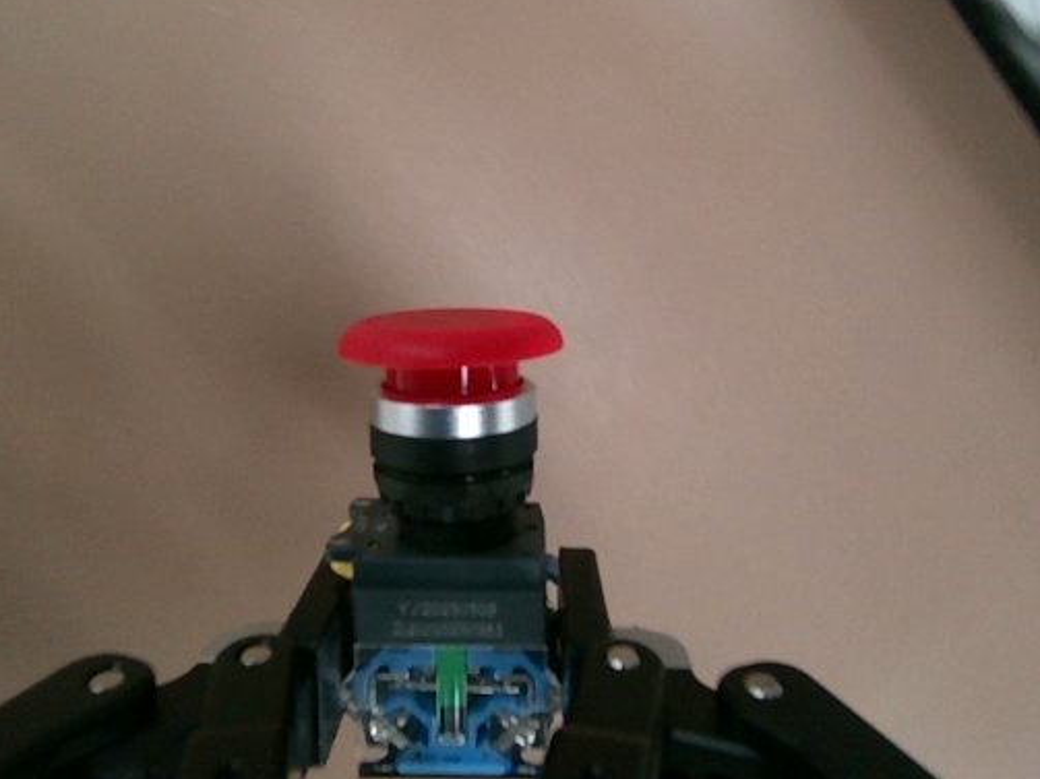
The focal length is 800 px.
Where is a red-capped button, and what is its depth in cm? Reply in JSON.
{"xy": [441, 354], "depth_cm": 13.1}
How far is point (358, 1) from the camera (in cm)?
35.2
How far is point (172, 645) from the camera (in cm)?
35.5
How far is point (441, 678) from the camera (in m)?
0.134
